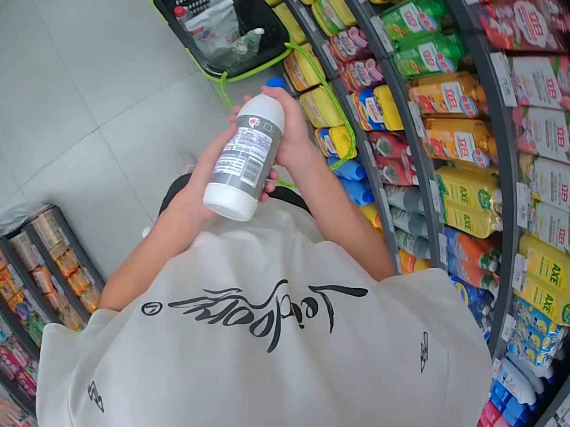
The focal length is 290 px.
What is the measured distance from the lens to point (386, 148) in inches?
38.30

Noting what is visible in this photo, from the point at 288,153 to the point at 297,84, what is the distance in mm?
994

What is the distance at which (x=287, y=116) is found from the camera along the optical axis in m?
0.414

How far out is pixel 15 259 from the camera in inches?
29.95

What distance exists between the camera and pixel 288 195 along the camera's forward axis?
634 millimetres

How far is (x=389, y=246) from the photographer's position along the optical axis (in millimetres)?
1273

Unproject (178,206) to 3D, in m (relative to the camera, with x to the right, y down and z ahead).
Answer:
(-0.149, -0.011, 0.387)

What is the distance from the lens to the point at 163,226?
0.388 metres

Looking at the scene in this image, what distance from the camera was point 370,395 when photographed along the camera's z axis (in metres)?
0.162

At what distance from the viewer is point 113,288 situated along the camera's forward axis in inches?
14.16

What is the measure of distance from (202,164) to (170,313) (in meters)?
0.222

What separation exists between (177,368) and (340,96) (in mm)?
1075

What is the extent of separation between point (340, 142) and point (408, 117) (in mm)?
514

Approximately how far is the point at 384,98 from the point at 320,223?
0.570 m

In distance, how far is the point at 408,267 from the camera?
115.8cm

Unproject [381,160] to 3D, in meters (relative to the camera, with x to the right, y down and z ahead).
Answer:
(0.372, -0.203, 1.042)

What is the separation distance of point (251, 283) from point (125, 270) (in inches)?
8.68

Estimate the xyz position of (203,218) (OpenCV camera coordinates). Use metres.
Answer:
(-0.119, 0.007, 0.407)
